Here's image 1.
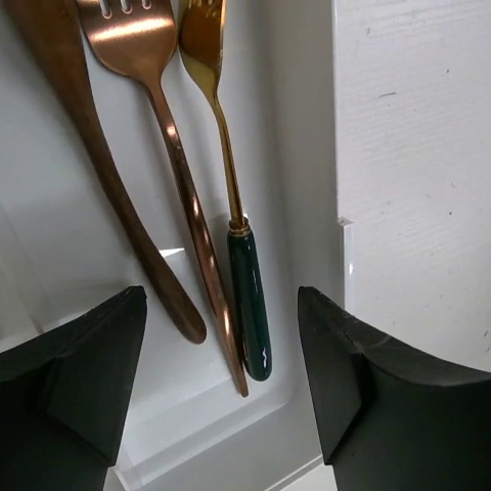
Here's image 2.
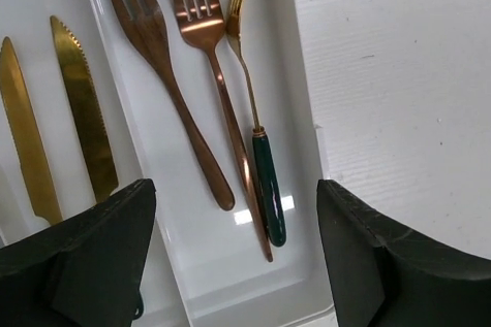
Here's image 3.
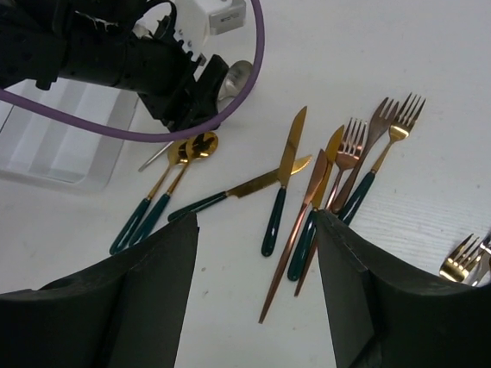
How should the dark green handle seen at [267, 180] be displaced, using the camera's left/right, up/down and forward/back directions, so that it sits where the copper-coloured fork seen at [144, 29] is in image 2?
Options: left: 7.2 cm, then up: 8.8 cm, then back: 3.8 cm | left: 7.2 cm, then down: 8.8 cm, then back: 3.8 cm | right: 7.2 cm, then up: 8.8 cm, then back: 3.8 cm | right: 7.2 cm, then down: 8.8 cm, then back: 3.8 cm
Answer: left: 7.2 cm, then up: 8.8 cm, then back: 3.8 cm
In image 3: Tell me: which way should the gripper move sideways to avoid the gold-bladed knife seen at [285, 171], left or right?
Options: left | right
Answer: left
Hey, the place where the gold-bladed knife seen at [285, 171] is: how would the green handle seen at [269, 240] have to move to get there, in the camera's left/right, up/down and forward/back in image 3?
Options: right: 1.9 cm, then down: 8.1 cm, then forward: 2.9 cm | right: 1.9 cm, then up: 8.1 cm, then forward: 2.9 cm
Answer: right: 1.9 cm, then up: 8.1 cm, then forward: 2.9 cm
